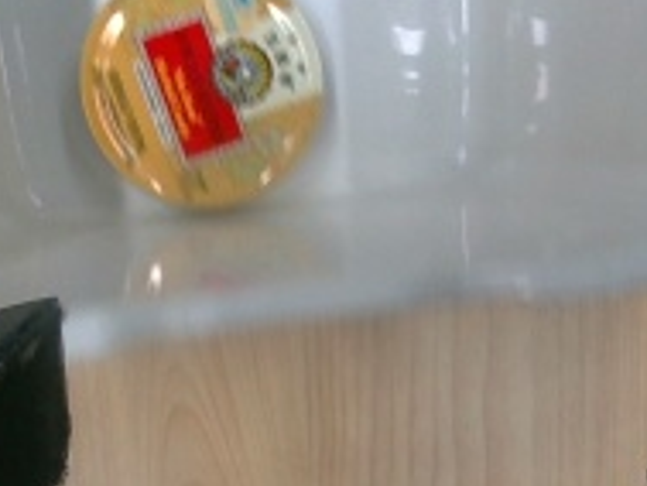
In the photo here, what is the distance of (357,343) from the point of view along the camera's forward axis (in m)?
0.26

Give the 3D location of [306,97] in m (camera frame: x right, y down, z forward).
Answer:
(-0.005, -0.043, 0.225)

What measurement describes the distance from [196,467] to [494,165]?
14.7cm

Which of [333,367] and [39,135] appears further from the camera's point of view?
[333,367]

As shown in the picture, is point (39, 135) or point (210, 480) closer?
point (39, 135)

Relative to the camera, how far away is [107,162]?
0.776 ft

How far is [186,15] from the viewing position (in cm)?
21.6

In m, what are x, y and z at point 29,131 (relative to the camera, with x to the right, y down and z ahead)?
(-0.092, -0.035, 0.231)

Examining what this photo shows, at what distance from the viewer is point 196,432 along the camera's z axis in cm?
25.4

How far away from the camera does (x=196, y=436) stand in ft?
0.83

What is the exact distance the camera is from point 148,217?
24.0 cm

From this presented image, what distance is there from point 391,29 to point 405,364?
11.3cm

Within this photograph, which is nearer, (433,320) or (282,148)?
(282,148)

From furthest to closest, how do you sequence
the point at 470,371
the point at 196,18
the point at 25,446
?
the point at 470,371 > the point at 196,18 > the point at 25,446

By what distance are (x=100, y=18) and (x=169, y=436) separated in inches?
5.38

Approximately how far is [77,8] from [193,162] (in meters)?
0.06

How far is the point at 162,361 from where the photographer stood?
24.8 centimetres

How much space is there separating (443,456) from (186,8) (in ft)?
0.58

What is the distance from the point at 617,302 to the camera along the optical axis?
0.905ft

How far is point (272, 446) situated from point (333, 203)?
89 mm

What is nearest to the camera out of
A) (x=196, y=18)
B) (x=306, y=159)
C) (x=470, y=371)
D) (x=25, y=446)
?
(x=25, y=446)

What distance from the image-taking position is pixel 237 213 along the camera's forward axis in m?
0.24

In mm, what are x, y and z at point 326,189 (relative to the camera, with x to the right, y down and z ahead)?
(1, -17, 249)
